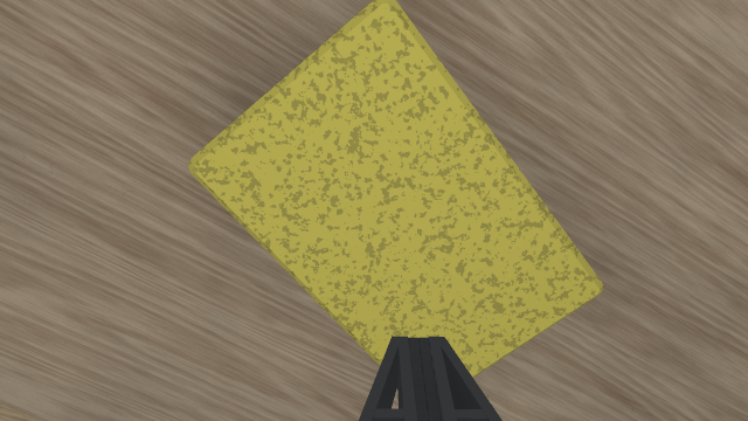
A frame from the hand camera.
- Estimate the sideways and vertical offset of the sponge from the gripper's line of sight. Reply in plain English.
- Move 0.2 inches left and 0.9 inches up to align with the sponge.
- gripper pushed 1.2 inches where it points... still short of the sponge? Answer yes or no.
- Yes
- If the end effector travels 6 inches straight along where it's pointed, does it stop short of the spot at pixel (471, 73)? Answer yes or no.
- No
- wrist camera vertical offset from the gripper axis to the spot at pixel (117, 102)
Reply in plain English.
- Around 1.8 inches up, I think.
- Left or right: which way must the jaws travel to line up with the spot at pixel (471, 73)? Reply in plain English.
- Pretty sure it's right.
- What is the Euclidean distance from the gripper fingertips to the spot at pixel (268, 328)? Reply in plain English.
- That's about 3.6 inches.
